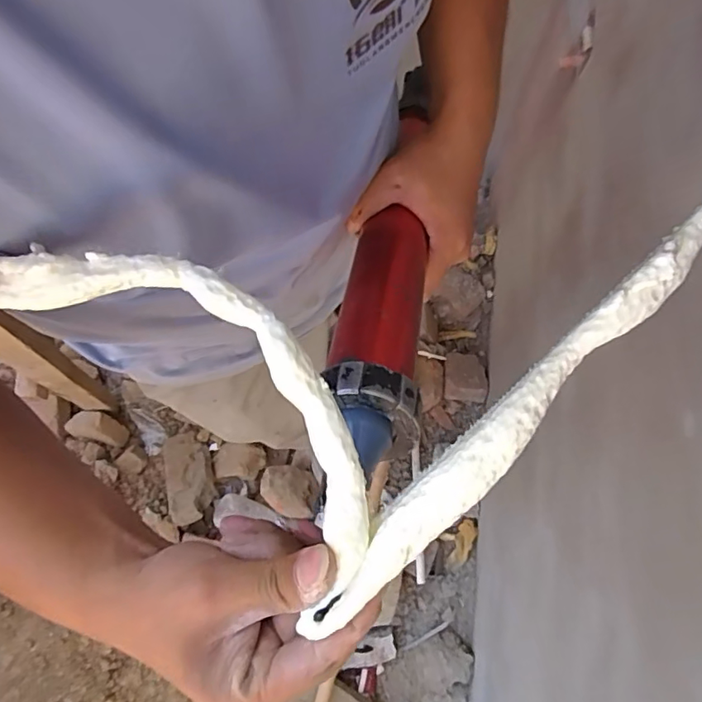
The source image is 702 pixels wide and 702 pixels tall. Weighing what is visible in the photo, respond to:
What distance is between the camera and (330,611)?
0.737 ft

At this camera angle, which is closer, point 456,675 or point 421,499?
point 421,499

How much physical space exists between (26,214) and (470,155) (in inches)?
11.95

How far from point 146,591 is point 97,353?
1.154 feet

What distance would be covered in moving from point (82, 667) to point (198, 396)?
3.486 ft

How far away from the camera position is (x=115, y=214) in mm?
223

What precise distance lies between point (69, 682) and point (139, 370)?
44.48 inches

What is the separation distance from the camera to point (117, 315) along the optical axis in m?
0.398

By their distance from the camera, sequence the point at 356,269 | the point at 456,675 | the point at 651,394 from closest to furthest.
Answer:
the point at 356,269 < the point at 651,394 < the point at 456,675

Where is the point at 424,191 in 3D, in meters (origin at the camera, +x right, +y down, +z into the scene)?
(0.054, -0.115, 0.394)

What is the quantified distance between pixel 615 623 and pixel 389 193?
470mm

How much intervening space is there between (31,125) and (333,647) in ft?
0.729

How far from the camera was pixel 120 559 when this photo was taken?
10.95 inches

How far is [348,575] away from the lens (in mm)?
223

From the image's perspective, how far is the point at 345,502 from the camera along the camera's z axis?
0.727 feet

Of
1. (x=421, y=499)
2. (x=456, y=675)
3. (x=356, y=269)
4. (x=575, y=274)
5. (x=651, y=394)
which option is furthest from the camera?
(x=456, y=675)

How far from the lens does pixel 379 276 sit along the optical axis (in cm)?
35.9

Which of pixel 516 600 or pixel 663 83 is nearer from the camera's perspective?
pixel 663 83

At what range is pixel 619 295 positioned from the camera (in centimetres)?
20.1

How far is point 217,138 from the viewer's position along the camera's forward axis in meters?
0.236

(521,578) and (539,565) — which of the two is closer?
(539,565)

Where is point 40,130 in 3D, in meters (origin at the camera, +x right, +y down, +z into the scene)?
(-0.100, -0.071, 0.182)

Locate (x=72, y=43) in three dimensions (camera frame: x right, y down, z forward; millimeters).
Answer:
(-84, -93, 170)
